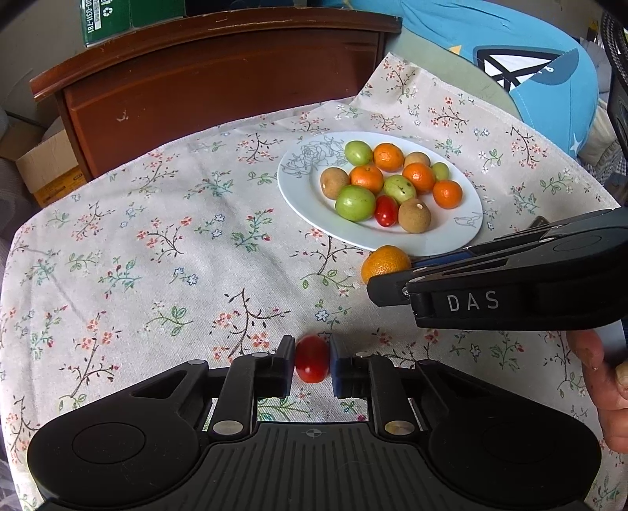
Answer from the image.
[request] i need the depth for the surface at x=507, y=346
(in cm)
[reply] Maybe 17.4 centimeters.
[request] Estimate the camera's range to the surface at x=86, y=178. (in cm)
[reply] Depth: 27.0 centimeters.
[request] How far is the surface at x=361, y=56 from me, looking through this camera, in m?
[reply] It's 0.345 meters away.
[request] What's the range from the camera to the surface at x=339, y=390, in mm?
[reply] It's about 104 millimeters away.
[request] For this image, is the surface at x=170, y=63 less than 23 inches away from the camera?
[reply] Yep
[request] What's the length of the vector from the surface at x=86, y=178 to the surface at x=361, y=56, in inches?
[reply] Straight line: 16.4 inches.
